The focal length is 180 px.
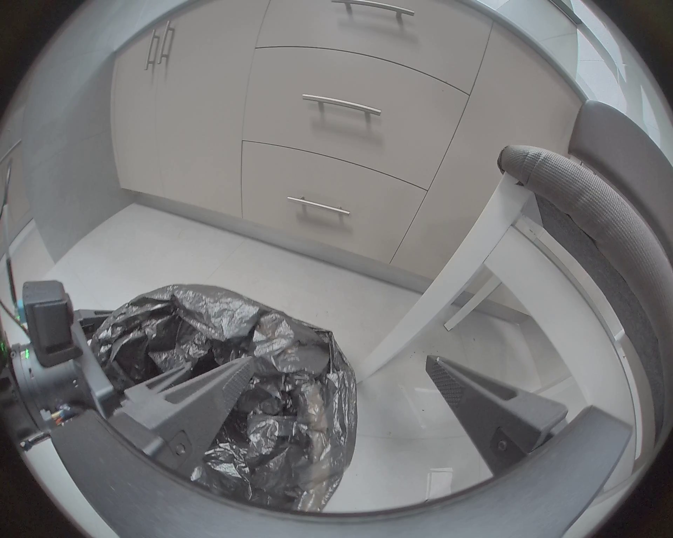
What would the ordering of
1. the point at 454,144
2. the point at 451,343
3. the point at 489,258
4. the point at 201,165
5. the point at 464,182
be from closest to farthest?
1. the point at 489,258
2. the point at 454,144
3. the point at 464,182
4. the point at 201,165
5. the point at 451,343

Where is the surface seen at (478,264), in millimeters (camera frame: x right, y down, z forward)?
(120, -4, 129)

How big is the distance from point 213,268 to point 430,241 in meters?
0.614

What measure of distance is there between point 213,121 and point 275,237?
0.396 metres

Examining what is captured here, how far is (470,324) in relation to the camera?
0.566m

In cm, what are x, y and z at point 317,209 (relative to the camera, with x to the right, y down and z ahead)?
(-4.9, -15.0, 44.0)

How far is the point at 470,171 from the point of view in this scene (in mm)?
305

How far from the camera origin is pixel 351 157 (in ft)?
1.137

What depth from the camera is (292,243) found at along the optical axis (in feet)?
1.965

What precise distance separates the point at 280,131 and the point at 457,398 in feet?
1.586

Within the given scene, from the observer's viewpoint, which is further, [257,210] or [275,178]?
[257,210]

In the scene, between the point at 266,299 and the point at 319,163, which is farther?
the point at 266,299

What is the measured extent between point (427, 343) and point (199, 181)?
83.2cm

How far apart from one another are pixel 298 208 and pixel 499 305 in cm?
84.0

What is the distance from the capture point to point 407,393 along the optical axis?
355 mm

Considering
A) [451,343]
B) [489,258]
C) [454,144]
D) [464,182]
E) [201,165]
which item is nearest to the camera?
[489,258]

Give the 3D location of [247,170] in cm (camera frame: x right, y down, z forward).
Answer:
(-22.7, -25.3, 39.8)

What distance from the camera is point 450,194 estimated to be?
349 millimetres

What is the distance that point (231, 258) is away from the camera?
1.716 ft

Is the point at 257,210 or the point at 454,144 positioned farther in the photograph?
the point at 257,210

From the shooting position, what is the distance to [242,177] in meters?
0.413

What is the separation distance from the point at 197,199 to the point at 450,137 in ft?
2.344

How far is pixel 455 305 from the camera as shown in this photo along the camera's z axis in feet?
2.040
